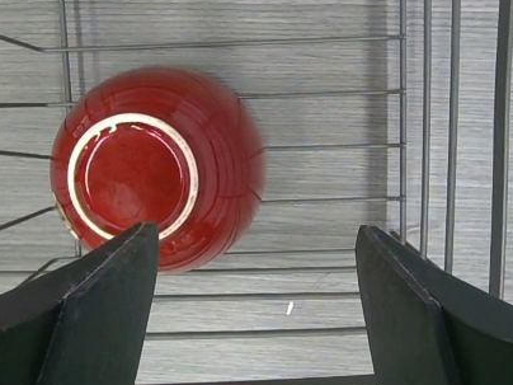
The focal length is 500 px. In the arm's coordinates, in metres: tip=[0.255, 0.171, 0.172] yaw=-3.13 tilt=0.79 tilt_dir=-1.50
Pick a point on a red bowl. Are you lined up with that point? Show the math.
Red bowl: at (158, 146)
Where the gripper would land, going straight down: (274, 186)
Offset right in the image ≈ -0.048 m
Offset up in the image ≈ 0.026 m
Image right, in the arm's axes = (cos(yaw), sin(yaw)) = (cos(-3.13), sin(-3.13)) = (-1.000, -0.012)
Image up, in the arm's axes = (-sin(yaw), cos(yaw)) = (0.012, -1.000)
Move = offset right * image right + offset up * image up = -0.048 * (-1.000, -0.012) + 0.026 * (0.012, -1.000) = (0.048, -0.025) m
New position = tip + move = (0.255, 0.171) + (0.048, -0.025) = (0.303, 0.146) m
Length of the move = sqrt(0.048^2 + (-0.025)^2) = 0.054 m
Lined up (within 0.02 m)? 0.054 >= 0.02, so no
